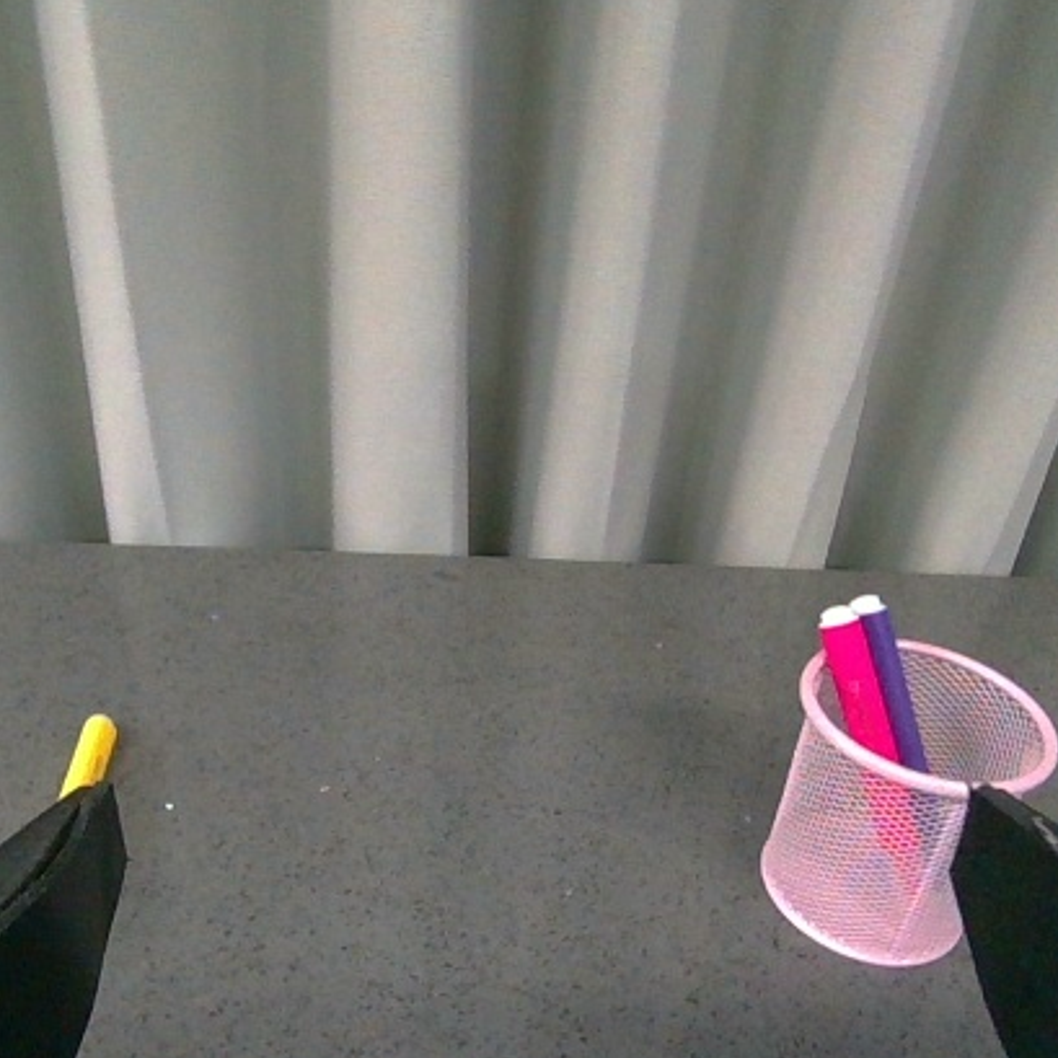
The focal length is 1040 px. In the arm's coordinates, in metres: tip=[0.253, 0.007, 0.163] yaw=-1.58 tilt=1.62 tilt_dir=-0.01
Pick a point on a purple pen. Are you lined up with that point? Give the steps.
Purple pen: pixel (875, 619)
Going straight down, the gripper lands: below the image
Offset right in the image ~ 0.160 m
Offset up in the image ~ 0.258 m
Image right, in the arm's axes = (cos(yaw), sin(yaw)) = (cos(-1.58), sin(-1.58)) = (-0.009, -1.000)
Image up, in the arm's axes = (-sin(yaw), cos(yaw)) = (1.000, -0.009)
Move = offset right * image right + offset up * image up = 0.160 * (-0.009, -1.000) + 0.258 * (1.000, -0.009) = (0.257, -0.162) m
New position = tip + move = (0.253, 0.007) + (0.257, -0.162) = (0.510, -0.155) m
Distance to move = sqrt(0.257**2 + (-0.162)**2) = 0.304 m
Lined up (within 0.02 m)? 0.304 >= 0.02, so no
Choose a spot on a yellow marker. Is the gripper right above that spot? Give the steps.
Yellow marker: pixel (99, 738)
Going straight down, the gripper lands: below the image
Offset right in the image ~ -0.158 m
Offset up in the image ~ 0.317 m
Image right, in the arm's axes = (cos(yaw), sin(yaw)) = (cos(-1.58), sin(-1.58)) = (-0.009, -1.000)
Image up, in the arm's axes = (-sin(yaw), cos(yaw)) = (1.000, -0.009)
Move = offset right * image right + offset up * image up = -0.158 * (-0.009, -1.000) + 0.317 * (1.000, -0.009) = (0.318, 0.155) m
New position = tip + move = (0.253, 0.007) + (0.318, 0.155) = (0.571, 0.162) m
Distance to move = sqrt(0.318**2 + 0.155**2) = 0.354 m
Lined up (within 0.02 m)? 0.354 >= 0.02, so no
